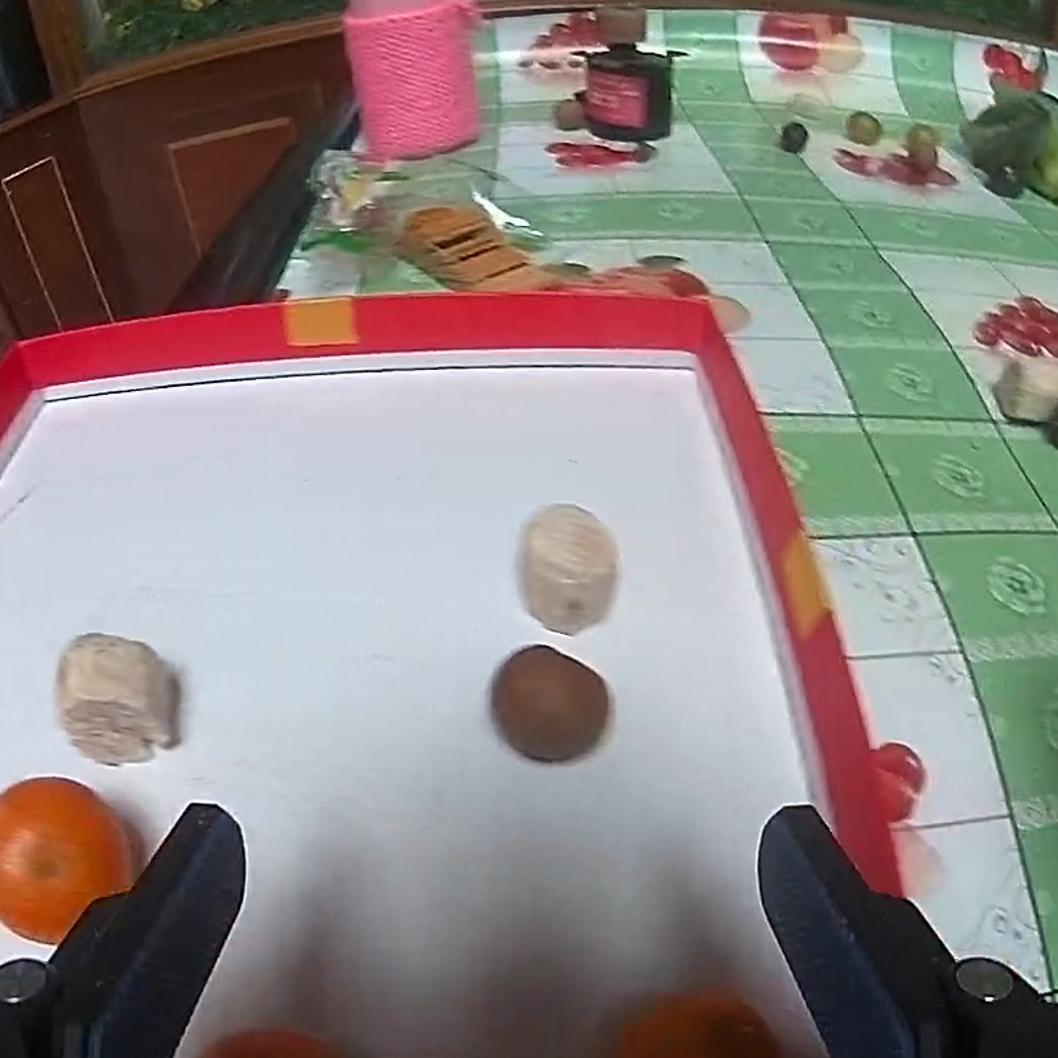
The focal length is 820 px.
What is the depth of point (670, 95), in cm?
44.7
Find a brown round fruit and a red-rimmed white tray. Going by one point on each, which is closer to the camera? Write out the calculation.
Brown round fruit: pixel (551, 704), depth ≈ 16.7 cm
Red-rimmed white tray: pixel (756, 444), depth ≈ 21.9 cm
Depths: 16.7 < 21.9
Closer: brown round fruit
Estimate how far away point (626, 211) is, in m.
0.382
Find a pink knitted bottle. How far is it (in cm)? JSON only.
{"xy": [412, 48], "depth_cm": 40.2}
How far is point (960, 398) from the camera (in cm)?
26.9
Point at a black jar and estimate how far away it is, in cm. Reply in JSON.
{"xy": [630, 94], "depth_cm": 43.8}
